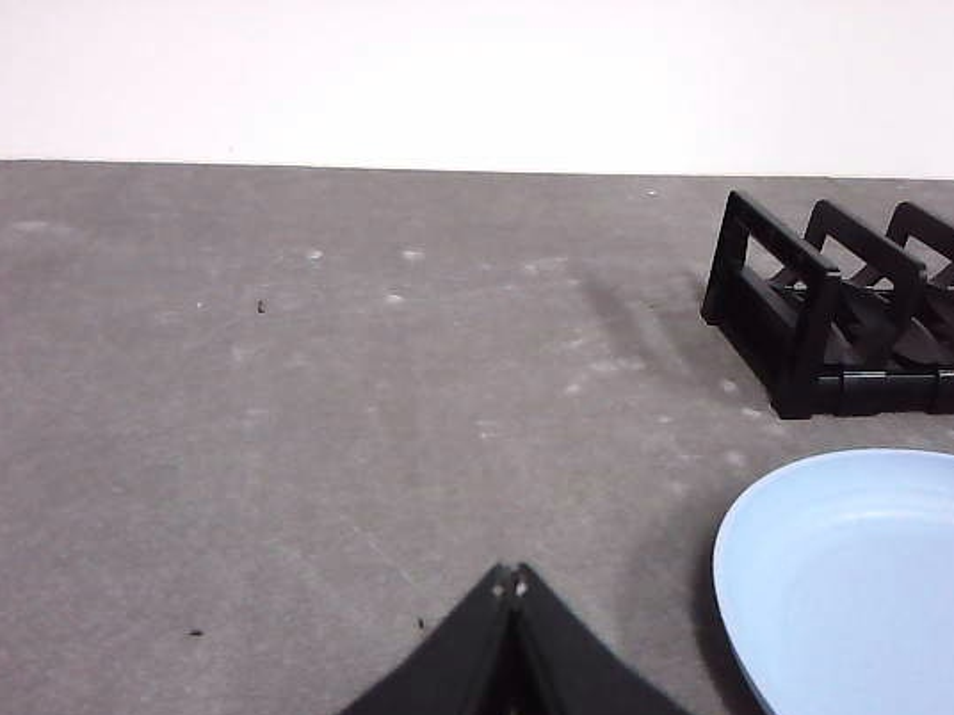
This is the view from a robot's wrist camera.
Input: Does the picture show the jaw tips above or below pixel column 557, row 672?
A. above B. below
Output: A.
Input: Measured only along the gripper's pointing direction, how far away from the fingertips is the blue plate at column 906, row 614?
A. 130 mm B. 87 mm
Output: A.
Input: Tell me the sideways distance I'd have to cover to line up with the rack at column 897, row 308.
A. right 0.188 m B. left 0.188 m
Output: A.
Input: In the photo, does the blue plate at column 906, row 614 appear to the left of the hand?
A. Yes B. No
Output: B.
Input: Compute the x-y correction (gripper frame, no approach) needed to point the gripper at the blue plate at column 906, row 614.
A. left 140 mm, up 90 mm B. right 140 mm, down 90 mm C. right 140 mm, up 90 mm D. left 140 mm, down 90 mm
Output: B.
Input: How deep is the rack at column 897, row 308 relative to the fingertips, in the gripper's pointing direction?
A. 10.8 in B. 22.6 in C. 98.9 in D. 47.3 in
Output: A.
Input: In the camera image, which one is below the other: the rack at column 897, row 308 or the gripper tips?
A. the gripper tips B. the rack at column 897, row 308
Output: A.
